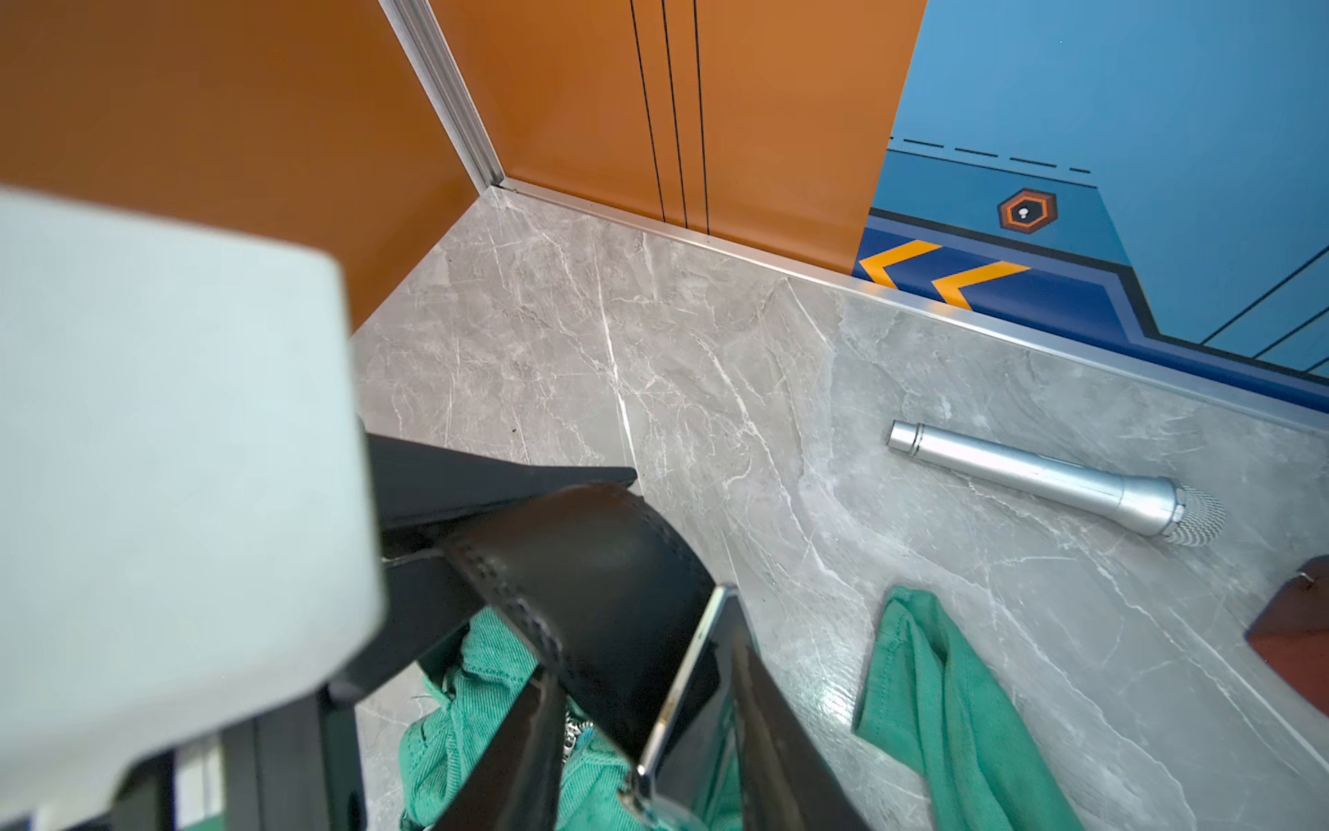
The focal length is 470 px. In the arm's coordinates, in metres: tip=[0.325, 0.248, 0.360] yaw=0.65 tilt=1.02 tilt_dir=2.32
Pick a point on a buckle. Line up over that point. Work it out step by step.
Buckle: at (688, 685)
Going straight down, the gripper lands at: (653, 670)
Error right in the picture ≈ 0.007 m
Error up in the picture ≈ -0.003 m
Picture right, in the arm's axes = (cos(yaw), sin(yaw)) = (cos(0.65), sin(0.65)) = (0.796, 0.605)
Picture up, in the arm's axes = (-sin(yaw), cos(yaw)) = (-0.605, 0.796)
Move = error right · picture right + error up · picture up = 0.007 · (0.796, 0.605) + (-0.003) · (-0.605, 0.796) = (0.007, 0.002) m
Target = tip + move = (0.325, 0.248) + (0.007, 0.002) = (0.332, 0.250) m
Length of the move = √(0.007² + 0.002²) = 0.007 m
Lined up before the move (within 0.02 m)? 0.007 < 0.02, so yes
